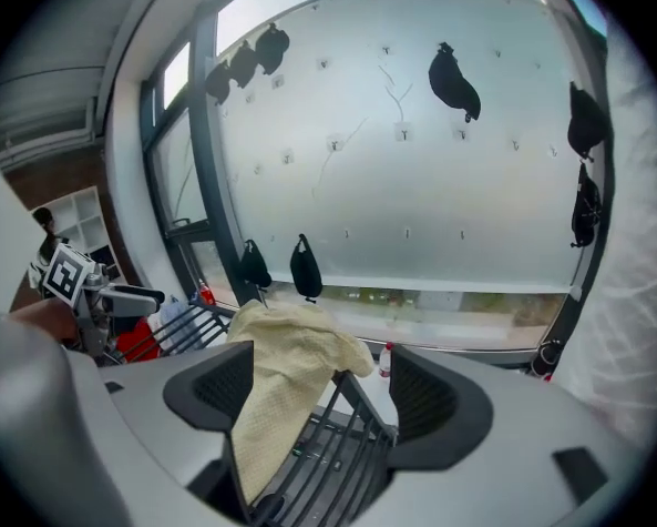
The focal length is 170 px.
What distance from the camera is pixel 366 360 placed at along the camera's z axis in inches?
11.08

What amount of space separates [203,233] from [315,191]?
2.364ft

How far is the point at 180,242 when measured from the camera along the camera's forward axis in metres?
1.000

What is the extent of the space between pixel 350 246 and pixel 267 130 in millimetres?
568

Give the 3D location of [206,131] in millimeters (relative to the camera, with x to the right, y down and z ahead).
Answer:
(-571, -632, 557)

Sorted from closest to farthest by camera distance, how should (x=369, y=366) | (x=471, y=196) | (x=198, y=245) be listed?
(x=369, y=366) < (x=471, y=196) < (x=198, y=245)

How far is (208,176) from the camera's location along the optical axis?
62.8 centimetres

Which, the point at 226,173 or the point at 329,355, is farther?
the point at 226,173

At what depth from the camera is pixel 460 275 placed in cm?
51.4

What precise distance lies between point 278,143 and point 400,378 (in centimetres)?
73.6

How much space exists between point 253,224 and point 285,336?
63.8 cm

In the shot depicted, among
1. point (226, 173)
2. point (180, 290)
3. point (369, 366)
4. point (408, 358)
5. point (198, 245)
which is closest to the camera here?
point (408, 358)

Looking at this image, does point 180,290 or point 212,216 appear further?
point 180,290

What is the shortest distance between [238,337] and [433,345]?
846 mm

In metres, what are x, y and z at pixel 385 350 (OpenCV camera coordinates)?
(0.230, 0.348, 0.615)

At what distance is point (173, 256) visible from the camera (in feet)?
3.772

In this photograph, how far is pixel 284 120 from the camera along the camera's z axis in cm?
49.6

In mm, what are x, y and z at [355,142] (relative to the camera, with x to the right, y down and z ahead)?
(87, -384, 464)

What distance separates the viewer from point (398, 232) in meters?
0.540

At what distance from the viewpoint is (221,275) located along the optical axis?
107.6 cm

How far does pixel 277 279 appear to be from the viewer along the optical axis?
0.841 meters

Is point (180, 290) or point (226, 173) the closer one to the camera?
point (226, 173)

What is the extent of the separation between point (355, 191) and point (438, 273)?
1.349 ft
